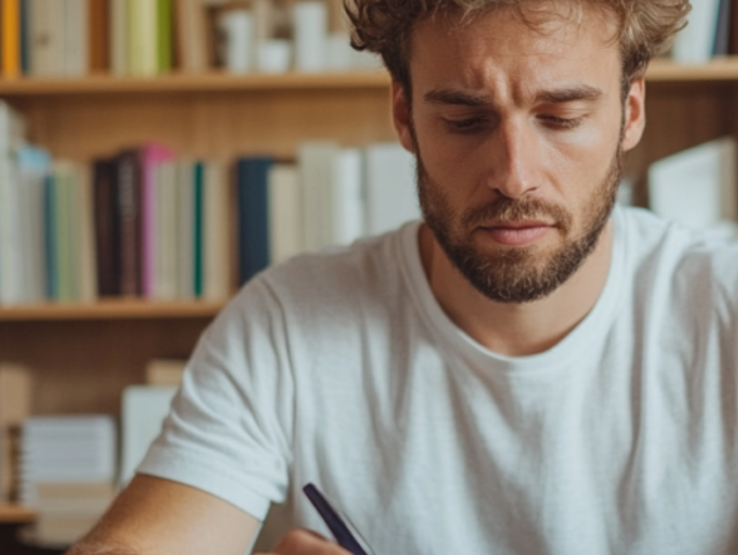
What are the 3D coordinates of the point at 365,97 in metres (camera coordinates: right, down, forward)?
(-0.01, -0.35, 2.68)

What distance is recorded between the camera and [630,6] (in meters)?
1.29

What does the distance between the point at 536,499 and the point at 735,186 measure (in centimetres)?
133

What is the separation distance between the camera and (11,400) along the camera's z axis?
261 centimetres

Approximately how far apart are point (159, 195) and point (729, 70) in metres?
1.06

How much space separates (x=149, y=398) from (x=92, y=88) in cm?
58

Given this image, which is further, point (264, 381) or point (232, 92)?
point (232, 92)

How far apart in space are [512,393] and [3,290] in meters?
1.46

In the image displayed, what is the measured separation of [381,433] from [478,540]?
0.14 meters

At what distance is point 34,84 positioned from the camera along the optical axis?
2.51 m

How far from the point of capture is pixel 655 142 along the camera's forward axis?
265 cm

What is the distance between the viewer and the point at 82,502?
8.17 ft

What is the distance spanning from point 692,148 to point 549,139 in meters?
1.49

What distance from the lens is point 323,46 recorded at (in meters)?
2.54

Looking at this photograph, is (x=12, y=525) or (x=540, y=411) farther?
(x=12, y=525)

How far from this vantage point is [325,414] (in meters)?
1.34

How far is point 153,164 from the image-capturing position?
251cm

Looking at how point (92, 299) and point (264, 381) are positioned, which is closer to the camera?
point (264, 381)

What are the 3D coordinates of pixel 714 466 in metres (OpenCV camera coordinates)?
(0.33, 0.18, 1.27)

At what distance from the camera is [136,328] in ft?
9.01

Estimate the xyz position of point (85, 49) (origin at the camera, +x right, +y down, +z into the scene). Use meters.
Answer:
(-0.52, -0.42, 2.55)
